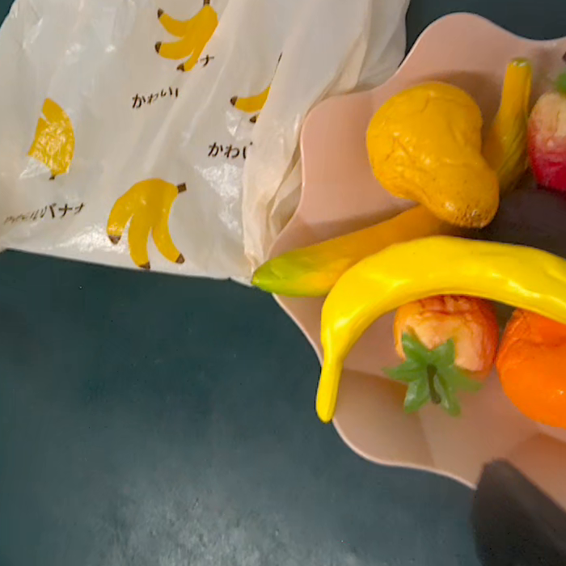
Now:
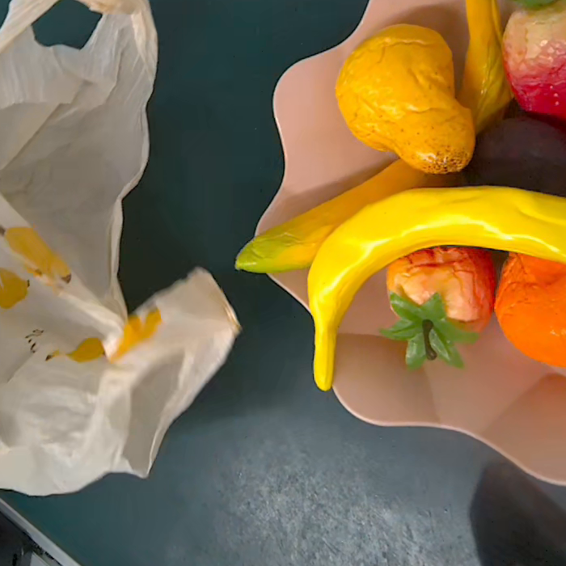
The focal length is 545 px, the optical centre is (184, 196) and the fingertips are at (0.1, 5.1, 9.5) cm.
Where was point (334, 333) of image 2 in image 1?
[341, 365]
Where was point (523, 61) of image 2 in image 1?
[551, 137]
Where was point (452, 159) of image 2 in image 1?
[479, 215]
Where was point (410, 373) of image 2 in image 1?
[404, 416]
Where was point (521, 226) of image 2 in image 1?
[545, 287]
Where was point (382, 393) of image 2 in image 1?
[377, 431]
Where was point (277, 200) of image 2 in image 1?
[289, 226]
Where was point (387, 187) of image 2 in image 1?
[403, 231]
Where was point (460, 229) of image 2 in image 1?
[484, 281]
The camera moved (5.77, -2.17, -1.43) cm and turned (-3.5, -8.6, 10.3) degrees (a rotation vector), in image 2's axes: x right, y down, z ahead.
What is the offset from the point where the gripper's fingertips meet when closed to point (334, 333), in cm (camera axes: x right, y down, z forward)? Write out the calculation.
Match in image 1: (341, 365)
Lens distortion: small
With the camera's turn undone = (341, 365) rotated by (3.5, 8.6, -10.3) degrees = (457, 299)
Parallax in x = 457 − 334 = 123 px
Pixels from centre = 457 − 184 = 273 px
Depth = (focal length × move right − pixels from centre × move ahead) ÷ parallax = (545 × 5.77 − 273 × (-1.43)) ÷ 123 = (3144.65 − (-390.39)) ÷ 123 = 3535.04 ÷ 123 = 28.7 cm
Right of the camera ≈ 7.9 cm
Down from the camera ≈ 6.8 cm
Offset = (right, down, depth) − fingertips = (7.9, 6.8, 28.7) − (0.1, 5.1, 9.5) = (7.8, 1.7, 19.2) cm
Between the fingers? no
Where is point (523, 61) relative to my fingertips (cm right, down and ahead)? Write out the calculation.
Match in image 1: (551, 137)
Lens distortion: small
With the camera's turn undone = (551, 137) rotated by (3.5, 8.6, -10.3) degrees = (667, 12)
Parallax in x = 667 − 523 = 144 px
Pixels from centre = 667 − 184 = 483 px
Depth = (focal length × move right − pixels from centre × move ahead) ÷ parallax = (545 × 5.77 − 483 × (-1.43)) ÷ 144 = (3144.65 − (-690.69)) ÷ 144 = 3835.34 ÷ 144 = 26.6 cm
Right of the camera ≈ 16.5 cm
Down from the camera ≈ -6.1 cm
Offset = (right, down, depth) − fingertips = (16.5, -6.1, 26.6) − (0.1, 5.1, 9.5) = (16.4, -11.2, 17.1) cm
Between the fingers? no
